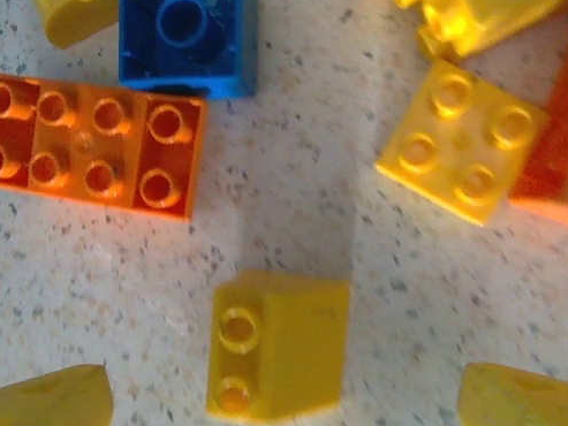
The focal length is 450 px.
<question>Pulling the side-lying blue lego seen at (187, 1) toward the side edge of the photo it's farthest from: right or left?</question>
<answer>right</answer>
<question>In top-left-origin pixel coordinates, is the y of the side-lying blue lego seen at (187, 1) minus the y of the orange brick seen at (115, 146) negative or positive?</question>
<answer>negative</answer>
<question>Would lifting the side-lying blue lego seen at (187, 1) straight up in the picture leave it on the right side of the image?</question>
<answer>no</answer>
